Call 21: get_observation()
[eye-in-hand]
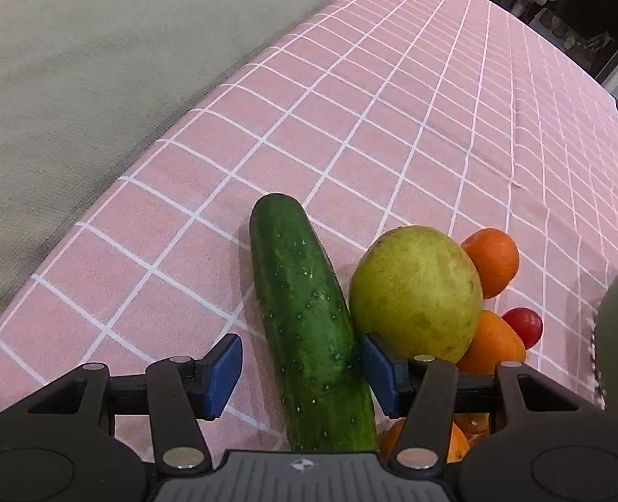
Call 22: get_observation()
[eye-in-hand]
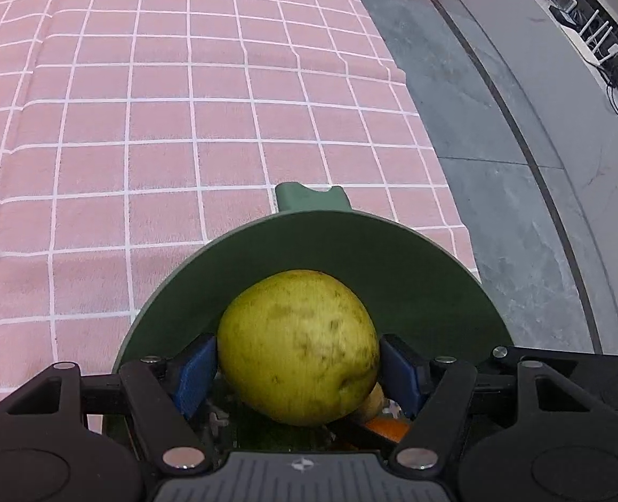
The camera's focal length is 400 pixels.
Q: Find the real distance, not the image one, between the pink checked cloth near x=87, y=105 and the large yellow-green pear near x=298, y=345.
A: 0.23 m
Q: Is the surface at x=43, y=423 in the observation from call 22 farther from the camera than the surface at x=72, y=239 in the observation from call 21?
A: No
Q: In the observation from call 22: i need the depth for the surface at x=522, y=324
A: 0.85 m
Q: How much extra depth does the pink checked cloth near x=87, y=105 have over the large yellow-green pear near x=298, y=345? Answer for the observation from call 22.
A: 0.11 m
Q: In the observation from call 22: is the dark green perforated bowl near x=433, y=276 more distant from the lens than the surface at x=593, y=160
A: No
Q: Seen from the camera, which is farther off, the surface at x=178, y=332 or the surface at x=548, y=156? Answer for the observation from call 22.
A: The surface at x=548, y=156
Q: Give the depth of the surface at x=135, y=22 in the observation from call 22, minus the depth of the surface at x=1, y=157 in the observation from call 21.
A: 0.09 m
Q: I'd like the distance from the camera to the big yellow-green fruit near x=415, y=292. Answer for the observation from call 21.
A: 0.16 m
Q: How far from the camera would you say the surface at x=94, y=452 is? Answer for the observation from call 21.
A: 0.06 m
